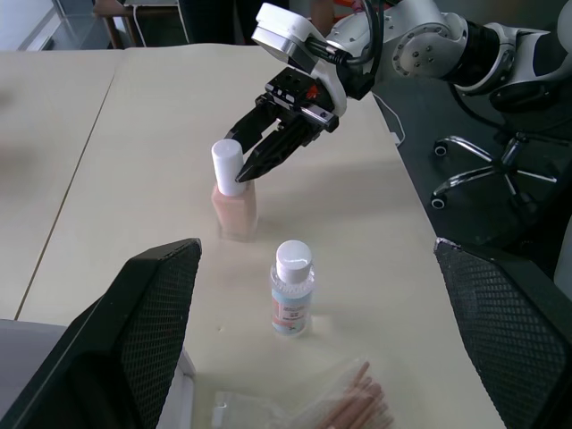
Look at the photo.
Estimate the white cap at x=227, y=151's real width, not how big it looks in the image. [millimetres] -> 23 mm
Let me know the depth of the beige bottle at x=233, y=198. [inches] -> 11.7 in
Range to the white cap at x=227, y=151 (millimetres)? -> 272 mm
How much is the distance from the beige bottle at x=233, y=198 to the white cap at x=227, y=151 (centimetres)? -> 4.4 cm
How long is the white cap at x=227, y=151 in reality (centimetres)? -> 4.6 cm
